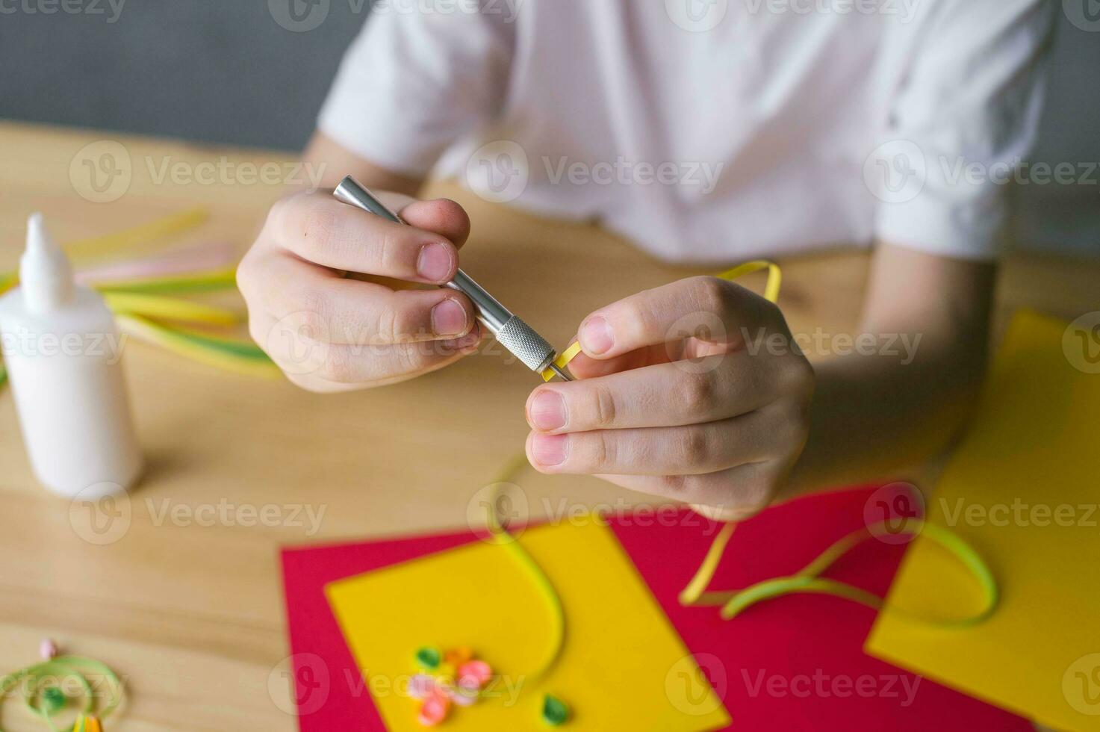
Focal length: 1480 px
(1) Give the depth of the yellow card near (517, 627) relative to the camera.
Solution: 19.7 inches
